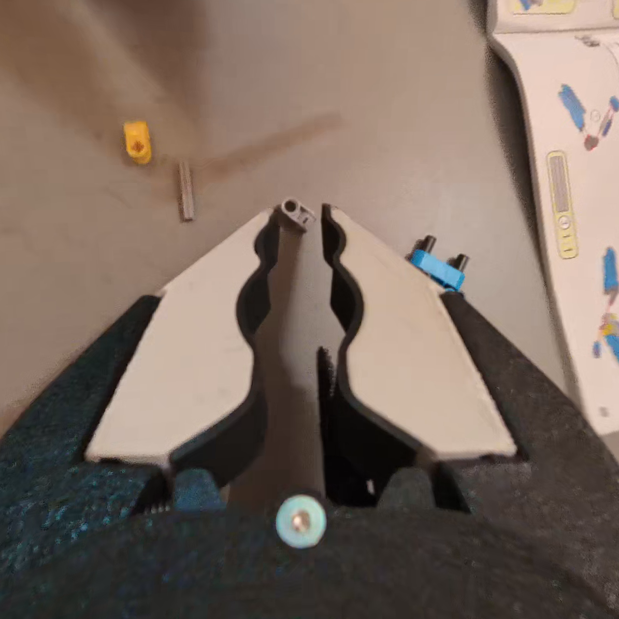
From the camera, how far is the surface at 468,148, in cm? Answer in JSON.

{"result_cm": 18.1}

From the camera, how far is the surface at 27,226, in cm? Answer in JSON.

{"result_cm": 15.0}

Find the real distance, not the image one, between the surface at 118,359 and the surface at 394,375. (in cm) Answer in JSON.

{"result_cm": 5.2}

What's the extra depth of the surface at 264,53 beyond the surface at 118,359, in cm? Answer in JSON.

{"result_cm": 8.5}

How far does the camera sit from the surface at 394,375, in cm? Answer in JSON.

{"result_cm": 7.8}

Quick check: how far is the surface at 468,148 from the surface at 152,31, in cm? Answer in JSON.

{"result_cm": 14.5}

